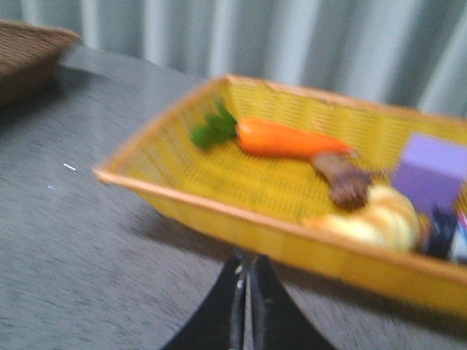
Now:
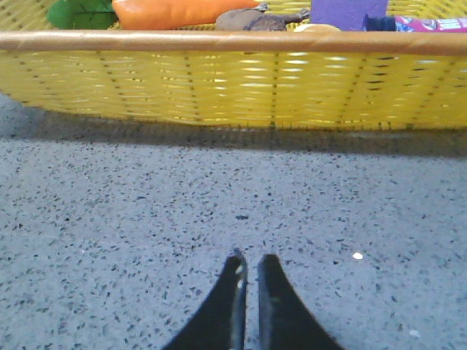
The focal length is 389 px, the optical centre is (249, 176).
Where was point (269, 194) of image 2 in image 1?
hidden
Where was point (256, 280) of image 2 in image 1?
on the gripper
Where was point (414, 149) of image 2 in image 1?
[451, 331]
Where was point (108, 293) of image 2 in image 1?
out of view
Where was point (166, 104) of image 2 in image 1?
[263, 244]
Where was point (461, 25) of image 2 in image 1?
out of view
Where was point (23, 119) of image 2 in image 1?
[159, 222]
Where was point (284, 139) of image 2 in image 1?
[346, 290]
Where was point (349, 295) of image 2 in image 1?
out of view
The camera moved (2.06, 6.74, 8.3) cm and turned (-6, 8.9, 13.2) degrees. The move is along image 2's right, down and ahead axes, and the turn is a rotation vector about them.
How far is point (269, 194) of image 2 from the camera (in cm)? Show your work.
Same point in image 1: hidden, so can't triangulate
Depth by eye ≈ 20.7 cm
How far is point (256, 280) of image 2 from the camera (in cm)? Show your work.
Same point in image 1: it moves with the camera, so can't triangulate
Depth by eye ≈ 9.5 cm
